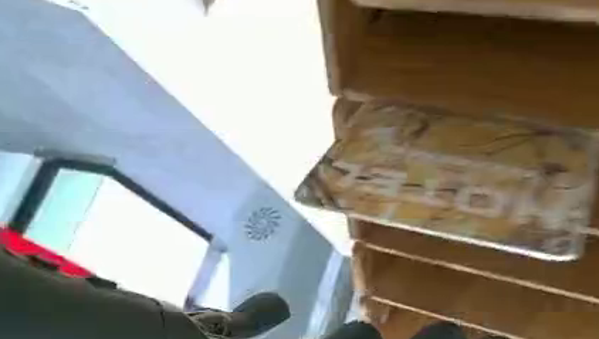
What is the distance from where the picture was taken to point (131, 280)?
3.65 metres

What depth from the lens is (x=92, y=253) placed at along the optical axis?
3.42 meters

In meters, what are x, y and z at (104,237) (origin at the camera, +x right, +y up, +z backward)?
(-1.053, -0.374, -3.455)

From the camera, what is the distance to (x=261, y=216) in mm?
1531

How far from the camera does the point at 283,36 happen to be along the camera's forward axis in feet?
1.00

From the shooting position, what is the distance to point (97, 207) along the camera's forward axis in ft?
11.13

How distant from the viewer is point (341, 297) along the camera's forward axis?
2.02 metres

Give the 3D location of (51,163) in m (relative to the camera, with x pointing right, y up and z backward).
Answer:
(-1.410, 0.030, -3.673)

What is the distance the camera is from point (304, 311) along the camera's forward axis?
151.9 centimetres

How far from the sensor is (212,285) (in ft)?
13.76

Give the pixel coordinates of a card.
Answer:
[453,179]
